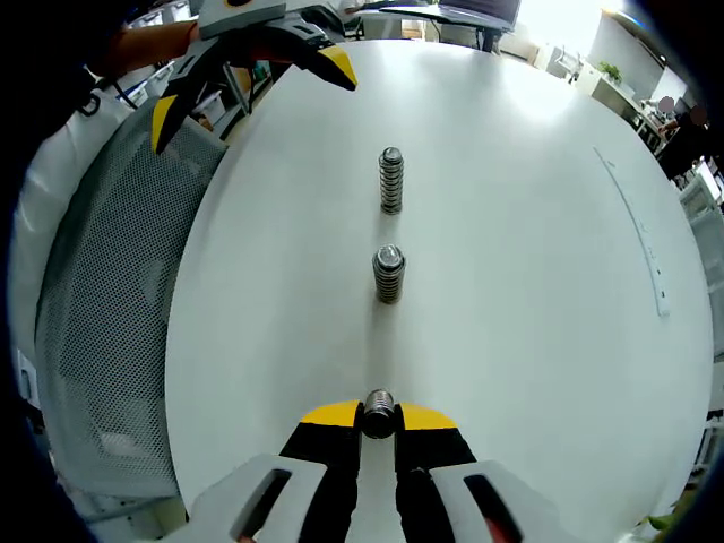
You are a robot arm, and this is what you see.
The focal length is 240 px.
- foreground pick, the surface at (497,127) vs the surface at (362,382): the surface at (362,382)
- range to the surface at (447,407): 5.5 inches
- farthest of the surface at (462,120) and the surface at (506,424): the surface at (462,120)
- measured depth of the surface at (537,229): 6.9 inches
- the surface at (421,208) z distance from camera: 7.3 inches
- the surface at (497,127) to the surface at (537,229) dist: 6.2 inches
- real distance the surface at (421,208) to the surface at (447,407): 5.9 inches
